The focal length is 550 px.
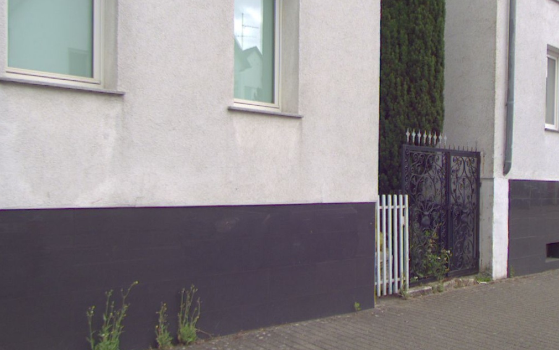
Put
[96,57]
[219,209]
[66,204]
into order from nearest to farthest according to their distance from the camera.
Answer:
[66,204] → [96,57] → [219,209]

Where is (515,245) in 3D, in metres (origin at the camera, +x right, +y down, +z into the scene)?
(3.67, 1.05, 8.32)

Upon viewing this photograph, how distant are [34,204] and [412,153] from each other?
16.3ft

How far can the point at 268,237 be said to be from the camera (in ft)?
17.0

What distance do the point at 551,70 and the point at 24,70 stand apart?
29.4 feet

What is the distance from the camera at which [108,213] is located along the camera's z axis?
13.8 ft

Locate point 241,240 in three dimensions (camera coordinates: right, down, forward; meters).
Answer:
(-0.33, 0.57, 4.98)

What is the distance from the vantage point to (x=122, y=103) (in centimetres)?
432

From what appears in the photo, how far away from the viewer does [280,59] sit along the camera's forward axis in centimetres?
563

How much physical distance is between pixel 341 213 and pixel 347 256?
0.44 m

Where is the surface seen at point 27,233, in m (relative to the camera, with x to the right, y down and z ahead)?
(-1.73, 0.39, 3.86)

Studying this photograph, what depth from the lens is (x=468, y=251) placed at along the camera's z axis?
8263mm

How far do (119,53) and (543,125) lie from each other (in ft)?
23.7

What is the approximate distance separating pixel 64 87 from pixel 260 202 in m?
1.93

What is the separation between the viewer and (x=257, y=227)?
506 cm

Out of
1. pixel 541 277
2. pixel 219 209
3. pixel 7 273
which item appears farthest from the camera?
pixel 541 277

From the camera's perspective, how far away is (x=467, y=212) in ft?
25.8

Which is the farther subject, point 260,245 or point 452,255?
point 452,255

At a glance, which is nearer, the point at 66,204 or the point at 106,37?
the point at 66,204

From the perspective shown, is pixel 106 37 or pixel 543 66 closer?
pixel 106 37

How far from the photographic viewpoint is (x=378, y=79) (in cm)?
744

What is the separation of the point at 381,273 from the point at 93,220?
3.80 meters

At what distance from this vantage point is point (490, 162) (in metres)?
8.07
